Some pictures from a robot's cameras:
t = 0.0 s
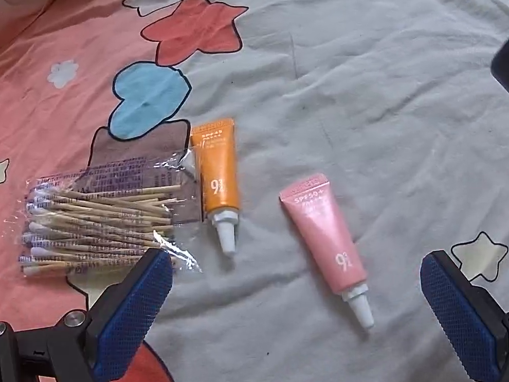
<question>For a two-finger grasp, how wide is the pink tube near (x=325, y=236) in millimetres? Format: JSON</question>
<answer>{"estimate_mm": 19}</answer>
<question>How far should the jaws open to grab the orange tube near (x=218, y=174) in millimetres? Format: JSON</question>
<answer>{"estimate_mm": 19}</answer>
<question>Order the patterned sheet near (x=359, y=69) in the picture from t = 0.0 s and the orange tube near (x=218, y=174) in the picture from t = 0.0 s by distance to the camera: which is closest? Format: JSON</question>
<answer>{"estimate": "orange tube"}</answer>
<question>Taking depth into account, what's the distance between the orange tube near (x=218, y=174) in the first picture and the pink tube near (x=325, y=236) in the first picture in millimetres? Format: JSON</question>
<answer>{"estimate_mm": 58}</answer>
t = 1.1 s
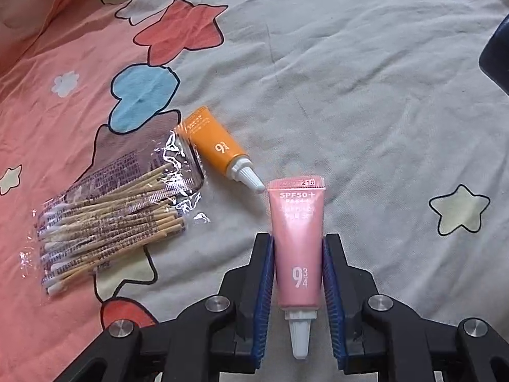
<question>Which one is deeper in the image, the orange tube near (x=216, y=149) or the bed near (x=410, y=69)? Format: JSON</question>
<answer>{"estimate": "bed"}</answer>
